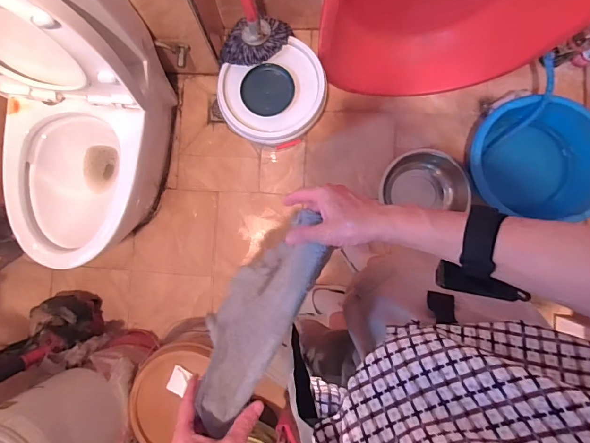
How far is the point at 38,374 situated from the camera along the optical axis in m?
1.057

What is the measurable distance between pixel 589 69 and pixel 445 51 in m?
0.600

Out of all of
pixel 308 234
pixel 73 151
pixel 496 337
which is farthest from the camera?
pixel 73 151

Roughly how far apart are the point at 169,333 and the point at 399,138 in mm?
1120

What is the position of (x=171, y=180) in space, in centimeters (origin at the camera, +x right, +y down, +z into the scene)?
(-47.4, -15.8, 135.1)

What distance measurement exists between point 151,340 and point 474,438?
3.845ft

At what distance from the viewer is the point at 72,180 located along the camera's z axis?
105.0 centimetres

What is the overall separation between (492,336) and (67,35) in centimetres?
79.5

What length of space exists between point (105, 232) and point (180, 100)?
2.137 feet

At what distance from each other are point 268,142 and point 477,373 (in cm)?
84.4

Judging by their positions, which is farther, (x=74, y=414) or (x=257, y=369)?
(x=74, y=414)

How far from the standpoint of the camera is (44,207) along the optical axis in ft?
3.284

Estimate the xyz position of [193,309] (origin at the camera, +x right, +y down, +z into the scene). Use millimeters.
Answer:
(-383, 316, 1366)

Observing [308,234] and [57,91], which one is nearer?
[308,234]

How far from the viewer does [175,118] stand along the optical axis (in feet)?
4.432

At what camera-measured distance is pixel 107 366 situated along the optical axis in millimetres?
1038

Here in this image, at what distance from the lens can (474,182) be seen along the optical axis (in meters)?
1.301

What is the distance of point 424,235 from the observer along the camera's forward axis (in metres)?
0.392

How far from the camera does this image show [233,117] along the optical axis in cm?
103.2

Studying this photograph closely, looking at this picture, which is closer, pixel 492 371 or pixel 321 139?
pixel 492 371

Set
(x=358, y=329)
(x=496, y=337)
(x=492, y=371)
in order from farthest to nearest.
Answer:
(x=358, y=329)
(x=496, y=337)
(x=492, y=371)

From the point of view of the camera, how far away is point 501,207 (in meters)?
1.326

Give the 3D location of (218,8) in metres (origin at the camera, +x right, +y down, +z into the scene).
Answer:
(-0.267, -0.736, 1.188)
